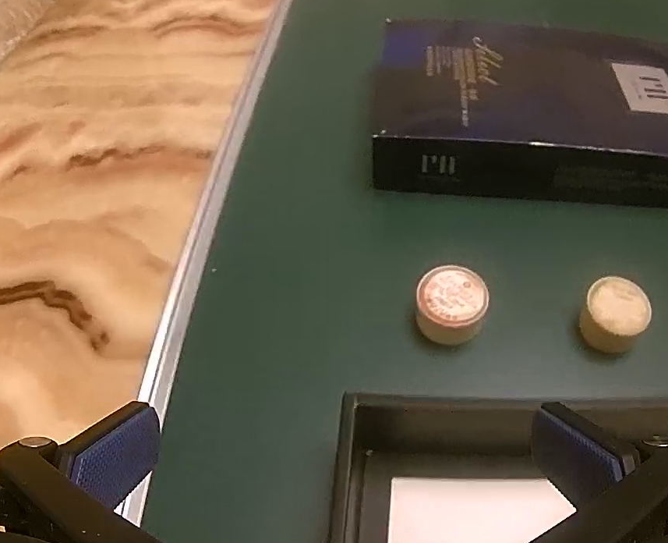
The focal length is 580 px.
(1) I'm trying to tell which is farther from the camera, the spot at 363,5 or the spot at 133,306.
Solution: The spot at 363,5.
(2) I'm trying to tell which is farther from the camera, the spot at 90,100 or the spot at 362,271.
Solution: The spot at 90,100.
(3) I'm trying to tell which is farther from the camera, the spot at 383,121 or the spot at 284,456.
Solution: The spot at 383,121.
(4) Checking: how far is the spot at 146,380 from my camera right now?
Solution: 32.5cm.
(5) How much is the distance from the spot at 146,380 to the spot at 383,121?
Solution: 22.5cm.
